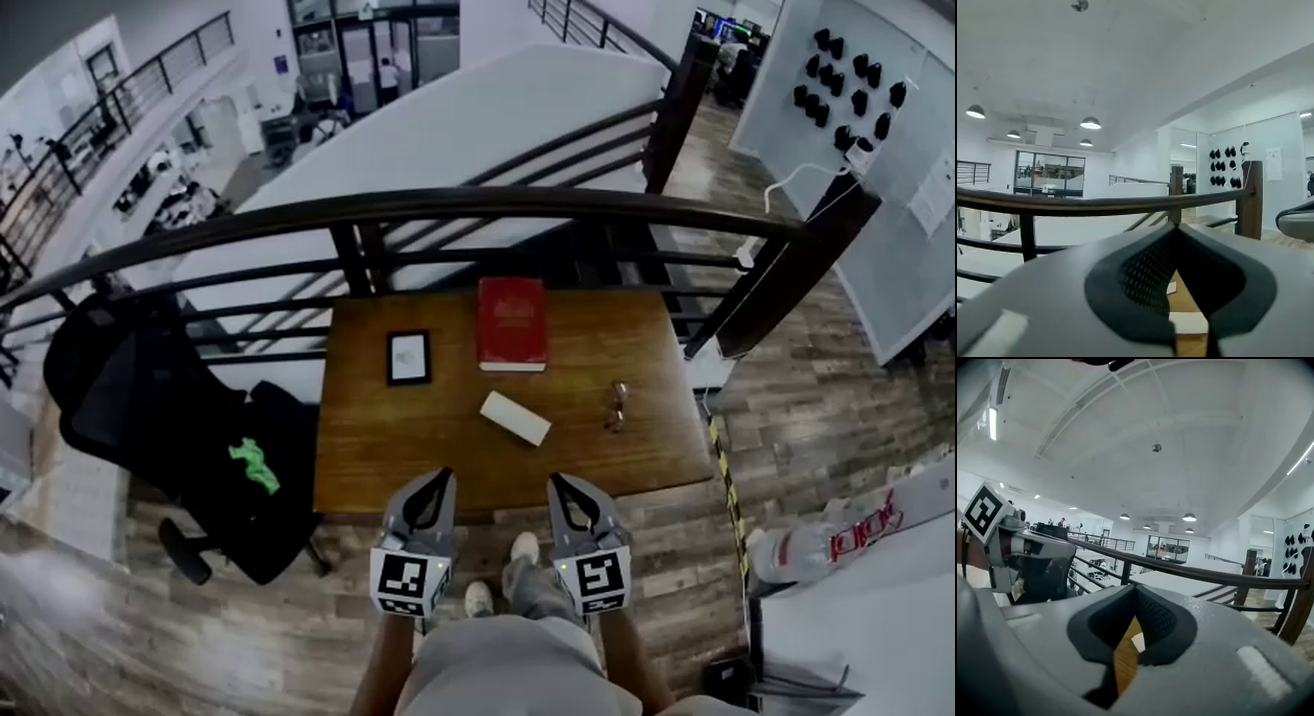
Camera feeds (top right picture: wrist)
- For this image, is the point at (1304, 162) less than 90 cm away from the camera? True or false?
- False.
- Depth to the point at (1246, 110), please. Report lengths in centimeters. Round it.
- 282 cm.
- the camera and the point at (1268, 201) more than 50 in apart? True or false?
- True.
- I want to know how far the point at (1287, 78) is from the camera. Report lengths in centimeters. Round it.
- 175 cm.
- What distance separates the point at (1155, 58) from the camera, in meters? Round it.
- 2.60 m.
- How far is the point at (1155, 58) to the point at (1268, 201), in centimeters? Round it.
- 383 cm.
